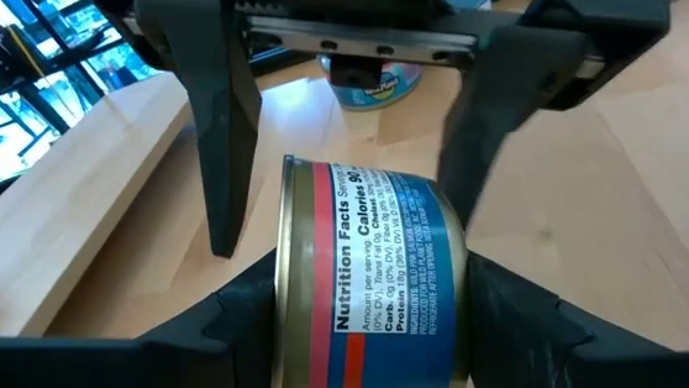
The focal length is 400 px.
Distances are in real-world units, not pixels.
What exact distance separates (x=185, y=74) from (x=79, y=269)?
0.199m

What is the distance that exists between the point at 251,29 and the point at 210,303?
0.322 feet

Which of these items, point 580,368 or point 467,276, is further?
point 467,276

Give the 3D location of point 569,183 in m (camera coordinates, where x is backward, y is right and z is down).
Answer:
(-0.212, 0.117, -0.005)

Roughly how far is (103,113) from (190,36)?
43.0 centimetres

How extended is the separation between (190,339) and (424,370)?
1.95 inches

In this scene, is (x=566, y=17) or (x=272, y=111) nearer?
(x=566, y=17)

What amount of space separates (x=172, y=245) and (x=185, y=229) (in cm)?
1.6

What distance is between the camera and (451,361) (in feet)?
0.281

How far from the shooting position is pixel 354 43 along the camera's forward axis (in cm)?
13.5

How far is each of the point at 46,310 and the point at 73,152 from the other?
228 millimetres

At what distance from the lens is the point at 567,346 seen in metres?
0.062

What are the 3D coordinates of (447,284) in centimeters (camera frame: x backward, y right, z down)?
(-8.9, 2.3, 2.0)

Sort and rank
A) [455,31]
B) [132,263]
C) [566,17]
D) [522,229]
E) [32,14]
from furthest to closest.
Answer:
1. [32,14]
2. [132,263]
3. [522,229]
4. [455,31]
5. [566,17]

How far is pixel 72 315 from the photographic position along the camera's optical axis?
0.909 ft

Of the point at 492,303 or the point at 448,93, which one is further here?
the point at 448,93

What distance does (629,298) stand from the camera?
16.1cm

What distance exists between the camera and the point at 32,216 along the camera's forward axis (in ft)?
1.036

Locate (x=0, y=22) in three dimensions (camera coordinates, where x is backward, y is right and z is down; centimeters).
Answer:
(-188.8, -168.0, -83.6)

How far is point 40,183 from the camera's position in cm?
36.7

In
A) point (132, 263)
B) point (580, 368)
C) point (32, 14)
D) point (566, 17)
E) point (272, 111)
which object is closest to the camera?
point (580, 368)

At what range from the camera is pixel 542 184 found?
0.713ft

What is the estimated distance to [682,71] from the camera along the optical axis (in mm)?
243
